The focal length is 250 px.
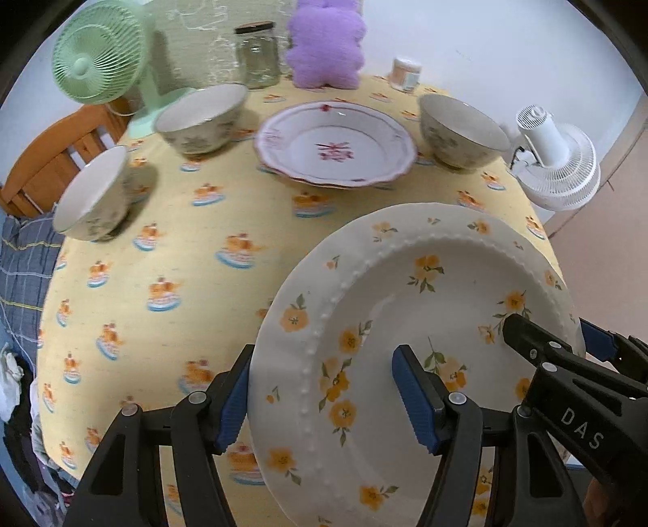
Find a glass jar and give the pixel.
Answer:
(256, 55)

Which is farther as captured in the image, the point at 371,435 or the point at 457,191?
the point at 457,191

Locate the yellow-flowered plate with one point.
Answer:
[405, 307]

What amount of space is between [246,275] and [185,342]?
78 millimetres

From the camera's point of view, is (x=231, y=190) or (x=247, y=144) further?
(x=247, y=144)

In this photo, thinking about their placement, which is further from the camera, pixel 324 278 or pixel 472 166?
pixel 472 166

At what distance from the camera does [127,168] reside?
7.04 inches

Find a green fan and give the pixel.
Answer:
[101,53]

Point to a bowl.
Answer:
(202, 118)

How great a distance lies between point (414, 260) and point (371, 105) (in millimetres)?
344

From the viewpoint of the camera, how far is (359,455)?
3.87 inches

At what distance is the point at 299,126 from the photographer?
0.879 ft

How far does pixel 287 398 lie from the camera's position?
3.58 inches

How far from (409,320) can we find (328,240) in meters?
0.06

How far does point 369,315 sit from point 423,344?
0.04 metres

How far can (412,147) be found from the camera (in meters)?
0.23

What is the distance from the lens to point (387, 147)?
258 mm

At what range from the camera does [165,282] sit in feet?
0.64

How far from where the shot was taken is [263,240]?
21.6cm

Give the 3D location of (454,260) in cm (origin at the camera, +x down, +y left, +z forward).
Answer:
(-1.2, -7.2, 12.7)

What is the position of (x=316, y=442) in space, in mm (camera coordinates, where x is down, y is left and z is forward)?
(65, 4, 87)

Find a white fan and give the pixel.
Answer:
[558,158]

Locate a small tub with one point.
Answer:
[405,73]
